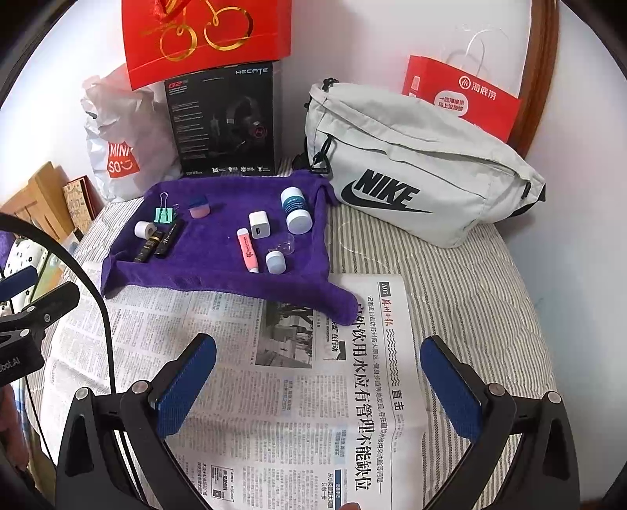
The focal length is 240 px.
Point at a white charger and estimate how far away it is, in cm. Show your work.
Location: (260, 225)
Edges: (258, 211), (261, 238)
Size in the image = sqrt((261 - 258)^2 + (238 - 211)^2) = 27 px
True size ≈ 3.9 cm
Distance from the camera = focal length * true size / size in the image = 240 * 3.9 / 27 = 34.7 cm
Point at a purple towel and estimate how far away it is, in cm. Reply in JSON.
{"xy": [205, 259], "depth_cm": 31.2}
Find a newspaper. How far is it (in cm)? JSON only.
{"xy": [308, 413], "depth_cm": 20.4}
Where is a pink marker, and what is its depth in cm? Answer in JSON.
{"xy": [249, 255], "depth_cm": 30.5}
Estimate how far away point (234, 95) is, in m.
0.316
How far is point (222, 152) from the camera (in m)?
0.406
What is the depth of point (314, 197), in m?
0.368
